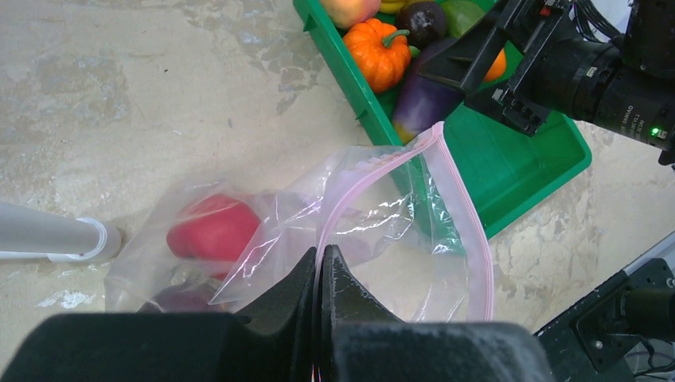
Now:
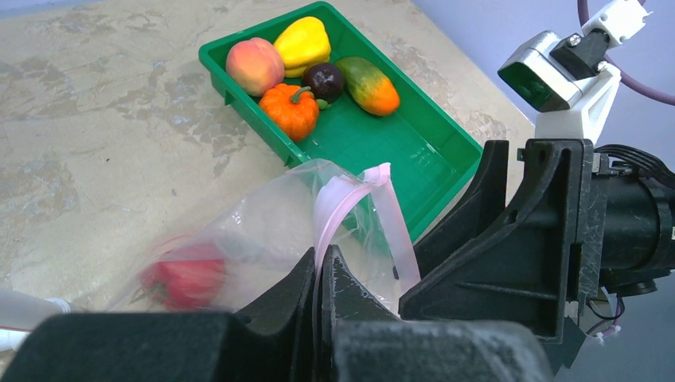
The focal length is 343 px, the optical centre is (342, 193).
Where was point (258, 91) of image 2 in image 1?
[345, 23]
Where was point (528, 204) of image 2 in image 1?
moved
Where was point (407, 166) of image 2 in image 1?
[491, 148]
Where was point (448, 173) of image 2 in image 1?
[535, 166]
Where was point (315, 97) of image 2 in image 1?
[408, 43]
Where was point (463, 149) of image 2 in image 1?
[565, 144]
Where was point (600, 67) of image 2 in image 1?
moved
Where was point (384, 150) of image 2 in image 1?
[468, 123]
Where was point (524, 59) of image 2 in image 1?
moved
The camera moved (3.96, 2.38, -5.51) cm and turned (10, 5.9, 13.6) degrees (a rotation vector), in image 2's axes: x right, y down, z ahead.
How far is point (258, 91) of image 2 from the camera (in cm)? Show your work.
Match in image 1: (345, 23)
Lens distortion: small
With the camera's turn undone = (345, 23) rotated by (-10, -5.9, -13.6) degrees = (280, 98)
Shift in x = 280 − 258 = 22 px
Pixels from centre = 280 − 342 = -62 px
Depth = (focal length × move right − pixels from centre × move ahead) ÷ shift = (343 × 3.96 − (-62) × (-5.51)) ÷ 22 = (1358.28 − 341.62) ÷ 22 = 1016.66 ÷ 22 = 46.2 cm
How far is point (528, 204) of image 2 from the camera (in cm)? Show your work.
Match in image 1: it moved, so can't triangulate
Estimated depth ≈ 16.3 cm
